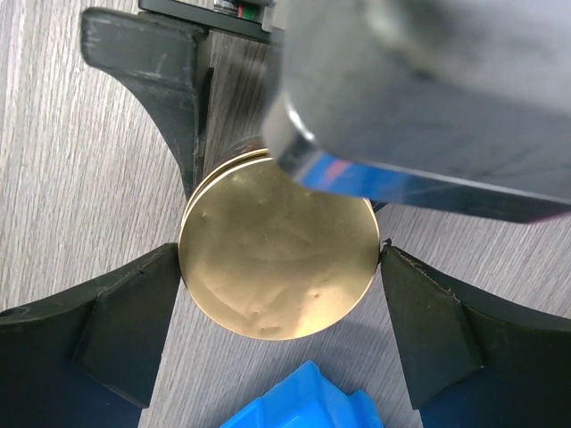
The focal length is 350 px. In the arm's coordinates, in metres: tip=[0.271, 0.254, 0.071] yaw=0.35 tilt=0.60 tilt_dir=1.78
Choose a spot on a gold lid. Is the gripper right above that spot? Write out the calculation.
Gold lid: pixel (278, 256)
Spot straight below the gripper: (280, 255)
Error right in the picture ≈ -0.001 m
Error up in the picture ≈ 0.005 m
Picture right, in the arm's axes = (cos(yaw), sin(yaw)) = (cos(0.35), sin(0.35)) = (0.939, 0.343)
Picture up, in the arm's axes = (-sin(yaw), cos(yaw)) = (-0.343, 0.939)
Move = error right * picture right + error up * picture up = -0.001 * (0.939, 0.343) + 0.005 * (-0.343, 0.939) = (-0.003, 0.004) m
Goal = tip + move = (0.271, 0.254) + (-0.003, 0.004) = (0.268, 0.258) m
Length of the move = sqrt((-0.003)^2 + 0.004^2) = 0.005 m
Lined up (within 0.02 m)? 0.005 < 0.02, so yes
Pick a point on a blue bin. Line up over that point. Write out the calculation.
Blue bin: pixel (304, 400)
Spot straight below the gripper: (280, 255)
Error right in the picture ≈ 0.014 m
Error up in the picture ≈ -0.088 m
Picture right, in the arm's axes = (cos(yaw), sin(yaw)) = (cos(0.35), sin(0.35)) = (0.939, 0.343)
Picture up, in the arm's axes = (-sin(yaw), cos(yaw)) = (-0.343, 0.939)
Move = error right * picture right + error up * picture up = 0.014 * (0.939, 0.343) + (-0.088) * (-0.343, 0.939) = (0.043, -0.078) m
Goal = tip + move = (0.271, 0.254) + (0.043, -0.078) = (0.314, 0.176) m
Length of the move = sqrt(0.043^2 + (-0.078)^2) = 0.089 m
Lined up already (within 0.02 m)? 0.089 >= 0.02, so no
